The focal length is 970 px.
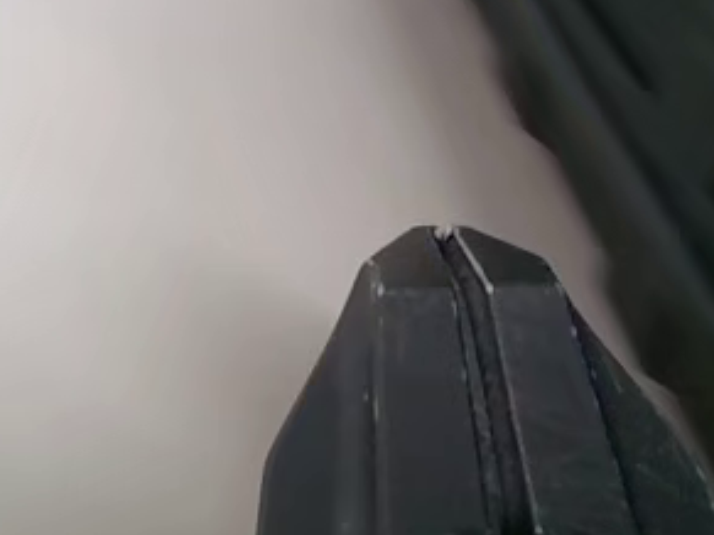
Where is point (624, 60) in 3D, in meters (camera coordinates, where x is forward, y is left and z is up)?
(0.113, -0.032, 0.025)

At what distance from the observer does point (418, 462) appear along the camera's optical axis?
6.2cm

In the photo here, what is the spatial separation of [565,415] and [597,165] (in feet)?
0.190

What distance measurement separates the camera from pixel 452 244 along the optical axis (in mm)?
84

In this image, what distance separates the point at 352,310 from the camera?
7.5cm

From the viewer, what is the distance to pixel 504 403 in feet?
0.217

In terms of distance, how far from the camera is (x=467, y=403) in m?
0.066

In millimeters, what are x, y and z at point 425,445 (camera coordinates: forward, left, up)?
(63, -4, -11)

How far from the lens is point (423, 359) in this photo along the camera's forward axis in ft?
0.225

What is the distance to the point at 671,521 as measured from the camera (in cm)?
6.2

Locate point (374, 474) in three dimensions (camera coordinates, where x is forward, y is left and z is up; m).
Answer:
(0.062, -0.001, -0.013)

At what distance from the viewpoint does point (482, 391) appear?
67 mm

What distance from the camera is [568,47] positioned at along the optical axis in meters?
0.126
